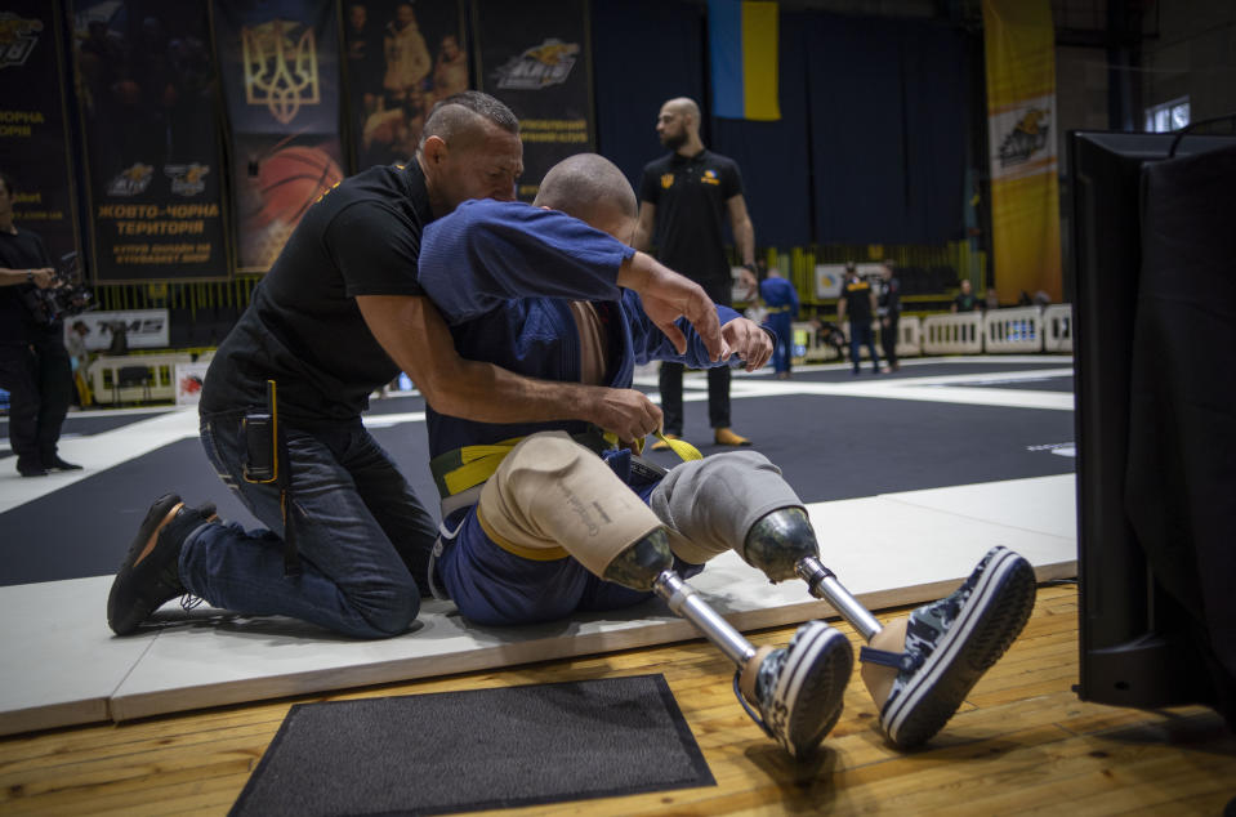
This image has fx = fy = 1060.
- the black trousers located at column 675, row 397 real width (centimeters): 33
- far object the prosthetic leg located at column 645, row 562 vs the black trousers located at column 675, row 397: black trousers
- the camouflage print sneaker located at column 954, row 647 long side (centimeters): 32
